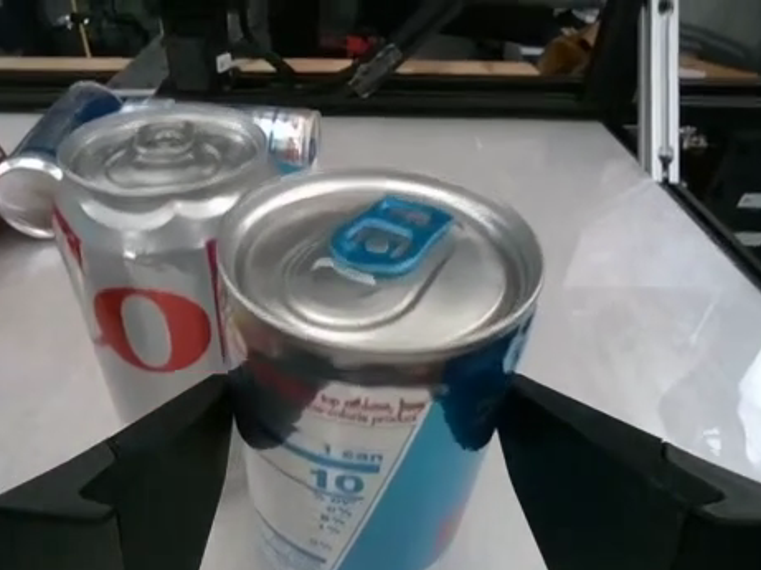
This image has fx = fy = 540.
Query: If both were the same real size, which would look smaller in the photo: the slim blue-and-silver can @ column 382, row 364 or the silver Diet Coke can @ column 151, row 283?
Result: the silver Diet Coke can
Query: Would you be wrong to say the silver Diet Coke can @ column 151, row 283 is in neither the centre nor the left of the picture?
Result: yes
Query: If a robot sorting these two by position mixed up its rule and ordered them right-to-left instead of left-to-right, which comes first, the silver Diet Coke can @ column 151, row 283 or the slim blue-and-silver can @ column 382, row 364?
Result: the slim blue-and-silver can
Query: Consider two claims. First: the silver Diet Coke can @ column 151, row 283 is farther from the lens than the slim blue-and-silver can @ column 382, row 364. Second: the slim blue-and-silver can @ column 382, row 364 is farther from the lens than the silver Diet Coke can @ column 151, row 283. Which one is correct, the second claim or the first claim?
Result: the first claim
